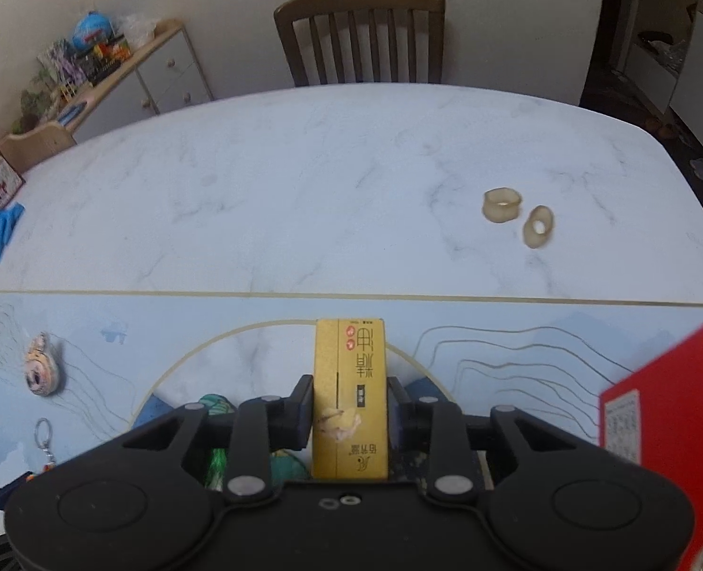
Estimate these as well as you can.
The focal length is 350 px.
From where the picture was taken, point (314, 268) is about 25.6 centimetres away.
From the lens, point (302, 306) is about 24.1 centimetres away.
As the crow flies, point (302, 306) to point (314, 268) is 3.1 centimetres.
